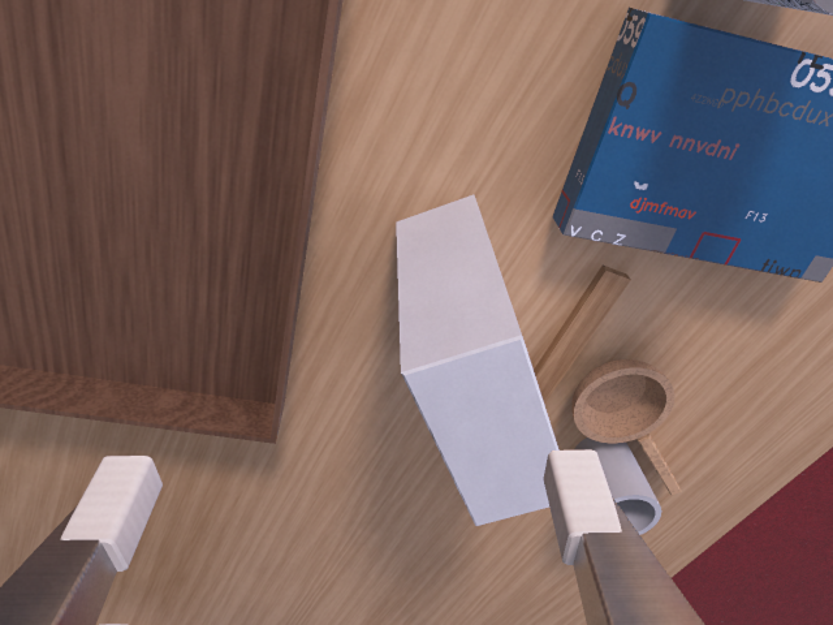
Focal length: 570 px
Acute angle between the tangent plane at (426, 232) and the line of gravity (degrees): 0°
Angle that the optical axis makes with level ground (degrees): 57°
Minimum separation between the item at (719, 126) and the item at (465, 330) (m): 0.029 m
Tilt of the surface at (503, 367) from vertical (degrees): 90°
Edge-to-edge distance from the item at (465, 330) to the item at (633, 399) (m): 0.043 m
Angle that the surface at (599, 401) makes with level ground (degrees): 0°
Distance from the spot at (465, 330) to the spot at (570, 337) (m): 0.130 m
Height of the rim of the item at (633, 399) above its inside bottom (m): 0.013 m
